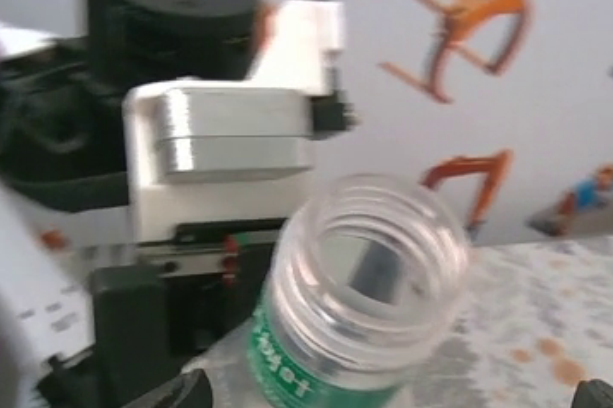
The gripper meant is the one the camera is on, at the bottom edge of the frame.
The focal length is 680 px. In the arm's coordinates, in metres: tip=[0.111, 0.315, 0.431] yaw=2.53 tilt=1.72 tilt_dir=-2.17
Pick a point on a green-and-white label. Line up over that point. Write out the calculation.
Green-and-white label: pixel (321, 407)
Where the gripper would land: (391, 392)
Offset right in the image ≈ -0.015 m
Offset up in the image ≈ 0.003 m
Image right, in the arm's axes = (cos(yaw), sin(yaw)) = (cos(2.53), sin(2.53)) = (-0.819, 0.574)
Image up, in the arm's axes = (-sin(yaw), cos(yaw)) = (-0.574, -0.819)
Move = offset right · image right + offset up · image up = -0.015 · (-0.819, 0.574) + 0.003 · (-0.574, -0.819) = (0.011, -0.011) m
Target = tip + move = (0.111, 0.315) + (0.011, -0.011) = (0.122, 0.304) m
Length of the move = √(0.011² + (-0.011)²) = 0.016 m
Lined up already (within 0.02 m)? 0.016 < 0.02, so yes
